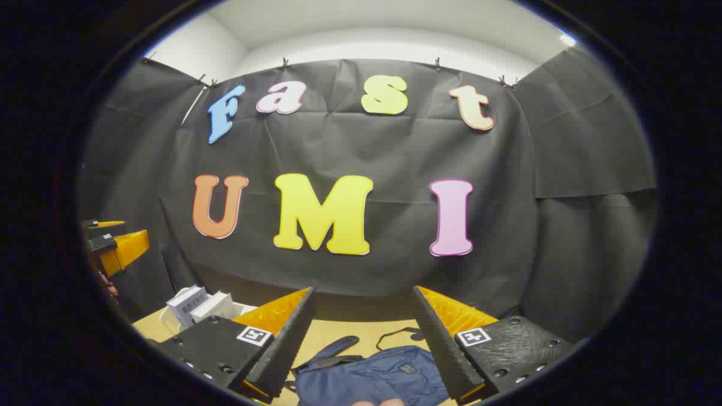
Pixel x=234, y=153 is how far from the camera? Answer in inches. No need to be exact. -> It's about 28 inches away.
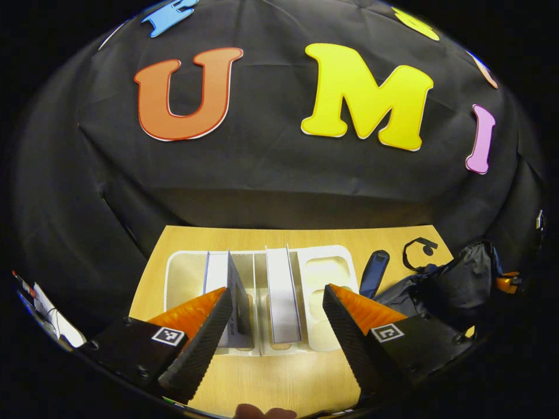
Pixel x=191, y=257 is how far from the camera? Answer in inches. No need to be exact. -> It's about 12 inches away.
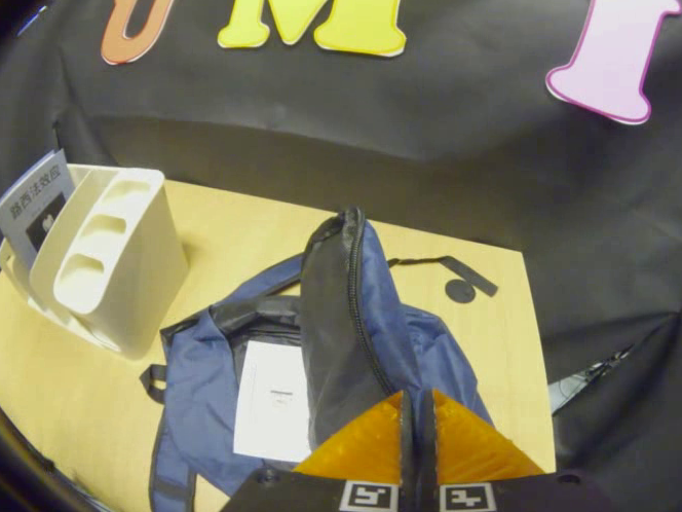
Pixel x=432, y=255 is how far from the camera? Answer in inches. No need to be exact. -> It's about 25 inches away.
